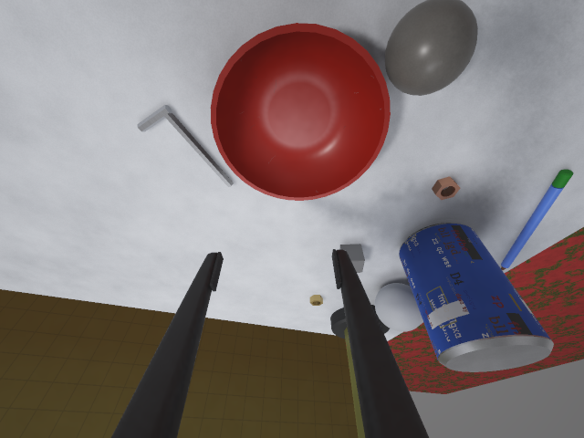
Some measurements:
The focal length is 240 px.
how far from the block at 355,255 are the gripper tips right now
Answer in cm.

13.1 centimetres

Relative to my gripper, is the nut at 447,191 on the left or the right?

right

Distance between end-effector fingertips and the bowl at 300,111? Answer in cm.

9.3 centimetres

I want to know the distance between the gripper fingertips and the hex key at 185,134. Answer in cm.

10.6 centimetres

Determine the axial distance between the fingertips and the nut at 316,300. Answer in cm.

7.3 centimetres

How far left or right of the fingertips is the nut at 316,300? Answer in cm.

right by 4.2 centimetres

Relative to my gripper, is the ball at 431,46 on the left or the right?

right

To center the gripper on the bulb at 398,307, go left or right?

right

